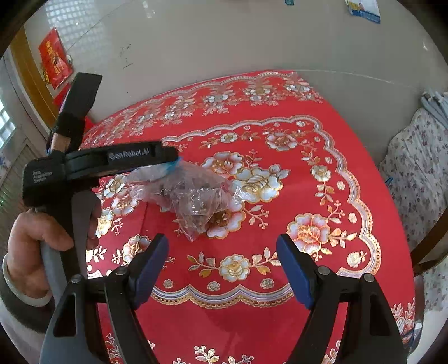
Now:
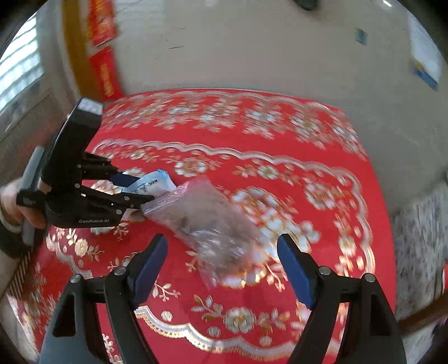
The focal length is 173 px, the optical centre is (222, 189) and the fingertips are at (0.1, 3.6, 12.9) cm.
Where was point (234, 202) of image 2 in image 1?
[204, 168]
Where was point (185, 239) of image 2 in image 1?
[169, 209]
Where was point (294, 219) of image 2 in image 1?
[260, 166]
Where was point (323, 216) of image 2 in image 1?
[289, 156]
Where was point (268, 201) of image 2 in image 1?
[234, 159]
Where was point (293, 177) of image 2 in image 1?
[252, 134]
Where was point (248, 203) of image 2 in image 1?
[216, 165]
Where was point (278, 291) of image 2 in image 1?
[262, 229]
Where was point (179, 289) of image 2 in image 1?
[173, 255]
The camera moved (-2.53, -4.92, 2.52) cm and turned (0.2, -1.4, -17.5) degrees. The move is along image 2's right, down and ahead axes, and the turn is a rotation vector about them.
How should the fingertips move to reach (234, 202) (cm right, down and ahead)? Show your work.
In image 1: (204, 168)
Lens distortion: small
With the camera's turn undone = (204, 168) rotated by (-0.2, 1.4, 17.5) degrees = (215, 165)
Disparity in y = 165 - 202 = -37 px
Pixels from centre = 165 - 189 = -24 px
Depth = (focal length × move down - pixels from centre × move ahead) / disparity = (173 × (-4.92) - (-24) × 2.52) / (-37) = (-851.16 - (-60.48)) / (-37) = -790.68 / (-37) = 21.4 cm
Right of the camera = (x - centre x) × depth / focal length = (234 - 222) × 21.4 / 173 = 1.5 cm
Down from the camera = (y - centre y) × depth / focal length = (202 - 189) × 21.4 / 173 = 1.6 cm
From the fingertips = (right, down, depth) - fingertips = (1.5, 1.6, 21.4) - (0.1, 3.6, 12.9) = (1.4, -2.0, 8.5) cm
Between the fingers? no
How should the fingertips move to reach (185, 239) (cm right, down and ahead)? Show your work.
In image 1: (169, 209)
Lens distortion: small
With the camera's turn undone = (169, 209) rotated by (-0.2, 1.4, 17.5) degrees = (170, 193)
Disparity in y = 193 - 239 = -46 px
Pixels from centre = 193 - 189 = 4 px
Depth = (focal length × move down - pixels from centre × move ahead) / disparity = (173 × (-4.92) - 4 × 2.52) / (-46) = (-851.16 - 10.08) / (-46) = -861.24 / (-46) = 18.7 cm
Right of the camera ≈ -4.1 cm
Down from the camera ≈ 5.7 cm
From the fingertips = (right, down, depth) - fingertips = (-4.1, 5.7, 18.7) - (0.1, 3.6, 12.9) = (-4.2, 2.1, 5.8) cm
Between the fingers? no
